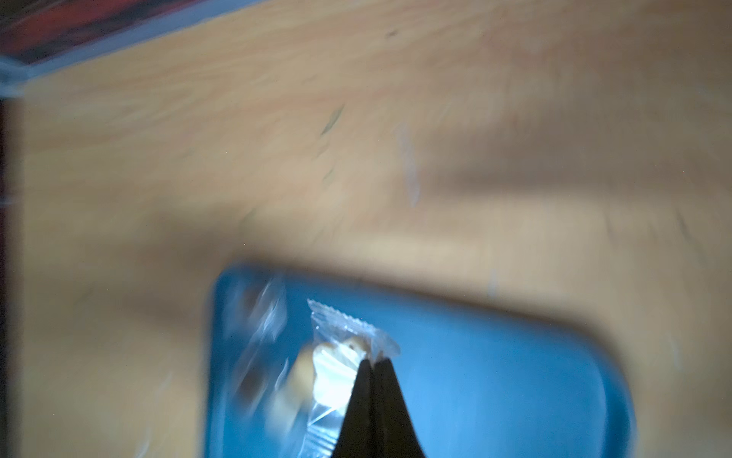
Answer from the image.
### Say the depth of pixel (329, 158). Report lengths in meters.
0.207 meters

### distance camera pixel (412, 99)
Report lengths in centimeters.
18.3 centimeters

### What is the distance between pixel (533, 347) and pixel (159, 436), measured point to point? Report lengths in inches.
15.3 inches

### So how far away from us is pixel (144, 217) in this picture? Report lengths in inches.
11.4 inches

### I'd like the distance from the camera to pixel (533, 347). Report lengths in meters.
0.156 meters

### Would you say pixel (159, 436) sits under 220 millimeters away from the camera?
no

